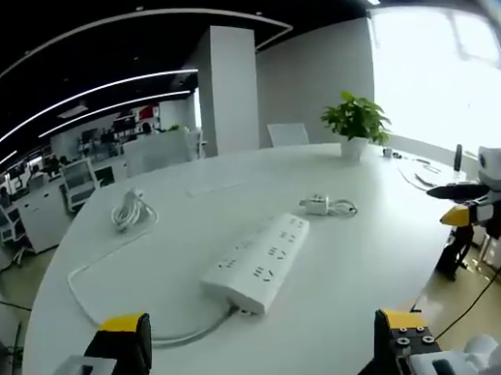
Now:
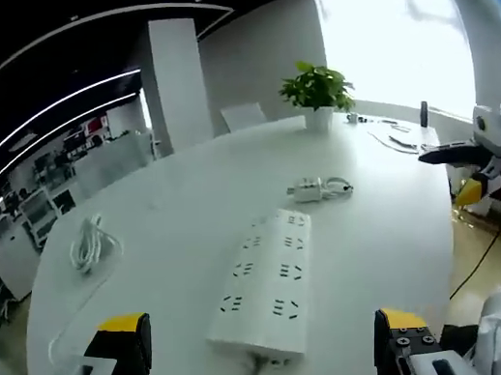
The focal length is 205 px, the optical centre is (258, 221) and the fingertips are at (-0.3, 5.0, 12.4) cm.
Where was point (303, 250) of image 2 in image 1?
[293, 243]
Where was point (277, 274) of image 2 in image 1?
[266, 252]
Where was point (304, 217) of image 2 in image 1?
[303, 222]
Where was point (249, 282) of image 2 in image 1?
[243, 253]
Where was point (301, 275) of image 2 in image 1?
[283, 257]
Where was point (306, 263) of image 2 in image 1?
[292, 252]
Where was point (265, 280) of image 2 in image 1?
[256, 253]
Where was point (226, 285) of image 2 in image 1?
[227, 252]
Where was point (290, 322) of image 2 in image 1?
[263, 283]
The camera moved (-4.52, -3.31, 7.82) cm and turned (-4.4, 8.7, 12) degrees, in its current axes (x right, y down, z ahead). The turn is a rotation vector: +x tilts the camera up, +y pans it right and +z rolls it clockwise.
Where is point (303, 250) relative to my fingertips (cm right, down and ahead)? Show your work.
In image 1: (293, 243)
Lens distortion: small
With the camera's turn undone = (293, 243) rotated by (4.4, -8.7, -12) degrees = (264, 223)
Disparity in x = 264 − 303 = -39 px
Pixels from centre = 264 − 258 = 6 px
Depth = (focal length × move right − pixels from centre × move ahead) / disparity = (205 × (-4.52) − 6 × 7.82) / (-39) = (-926.6 − 46.92) / (-39) = -973.52 / (-39) = 25.0 cm
Right of the camera ≈ 5.6 cm
Down from the camera ≈ 3.7 cm
Offset = (right, down, depth) − fingertips = (5.6, 3.7, 25.0) − (-0.3, 5.0, 12.4) = (5.9, -1.3, 12.6) cm
Between the fingers? no
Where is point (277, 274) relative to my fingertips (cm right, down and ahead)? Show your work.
In image 1: (266, 252)
Lens distortion: small
With the camera's turn undone = (266, 252) rotated by (4.4, -8.7, -12) degrees = (240, 237)
Disparity in x = 240 − 277 = -37 px
Pixels from centre = 240 − 258 = -18 px
Depth = (focal length × move right − pixels from centre × move ahead) / disparity = (205 × (-4.52) − (-18) × 7.82) / (-37) = (-926.6 − (-140.76)) / (-37) = -785.84 / (-37) = 21.2 cm
Right of the camera ≈ 2.0 cm
Down from the camera ≈ 5.7 cm
Offset = (right, down, depth) − fingertips = (2.0, 5.7, 21.2) − (-0.3, 5.0, 12.4) = (2.3, 0.7, 8.8) cm
Between the fingers? no
